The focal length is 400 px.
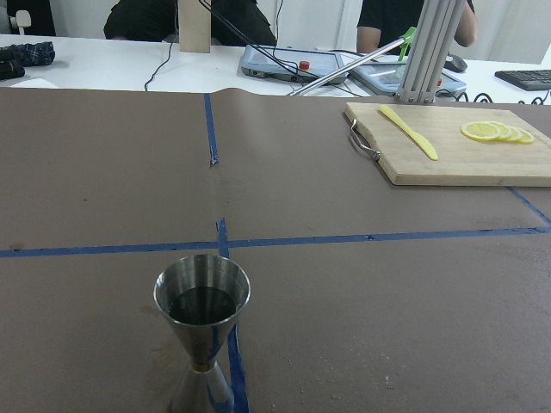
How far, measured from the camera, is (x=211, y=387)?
253 millimetres

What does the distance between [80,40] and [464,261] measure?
1249 mm

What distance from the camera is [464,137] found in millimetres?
629

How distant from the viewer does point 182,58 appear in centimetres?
116.4

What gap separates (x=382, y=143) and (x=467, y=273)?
242mm

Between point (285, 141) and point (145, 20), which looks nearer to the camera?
point (285, 141)

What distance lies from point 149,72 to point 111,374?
0.93 meters

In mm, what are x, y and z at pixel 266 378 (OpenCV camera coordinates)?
(-7, 123, 291)

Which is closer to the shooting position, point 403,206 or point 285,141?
point 403,206

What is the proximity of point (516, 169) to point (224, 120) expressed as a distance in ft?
1.42

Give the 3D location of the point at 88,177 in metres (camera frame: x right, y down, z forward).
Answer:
(-0.220, -0.036, 0.468)

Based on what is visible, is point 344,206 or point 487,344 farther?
point 344,206

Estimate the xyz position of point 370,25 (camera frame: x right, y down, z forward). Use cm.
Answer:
(39.6, -76.9, 167.5)

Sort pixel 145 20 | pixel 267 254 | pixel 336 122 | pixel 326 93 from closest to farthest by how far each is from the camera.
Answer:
pixel 267 254 → pixel 336 122 → pixel 326 93 → pixel 145 20

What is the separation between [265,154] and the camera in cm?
55.7

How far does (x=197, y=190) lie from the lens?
471 millimetres

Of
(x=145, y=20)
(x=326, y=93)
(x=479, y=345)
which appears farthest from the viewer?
(x=145, y=20)

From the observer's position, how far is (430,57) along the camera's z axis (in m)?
0.71

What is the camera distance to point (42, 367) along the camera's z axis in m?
0.28

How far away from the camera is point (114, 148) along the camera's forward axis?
52.8cm

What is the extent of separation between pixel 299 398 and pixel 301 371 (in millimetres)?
21

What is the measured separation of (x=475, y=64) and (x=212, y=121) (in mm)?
1255

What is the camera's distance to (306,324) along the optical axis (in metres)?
0.33
